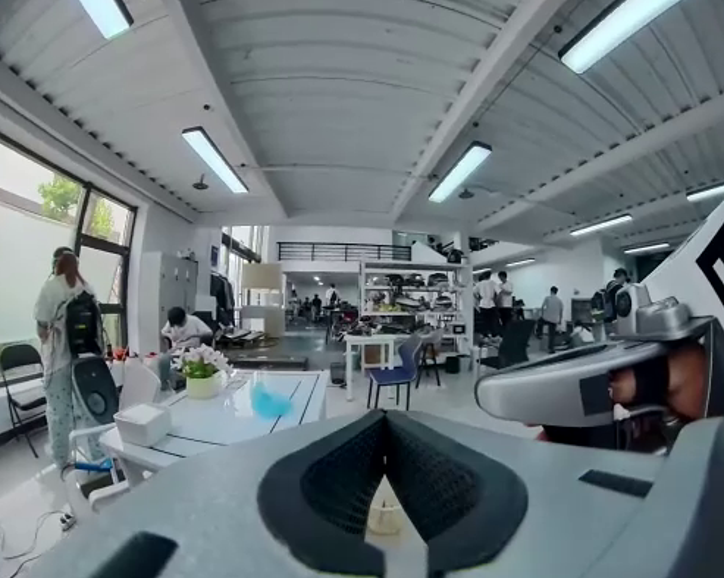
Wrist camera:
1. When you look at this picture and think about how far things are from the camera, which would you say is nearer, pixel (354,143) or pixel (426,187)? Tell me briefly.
Pixel (354,143) is closer.
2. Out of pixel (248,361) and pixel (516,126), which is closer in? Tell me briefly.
The nearer one is pixel (516,126).
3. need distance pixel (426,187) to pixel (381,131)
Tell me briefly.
That's roughly 1.33 m.
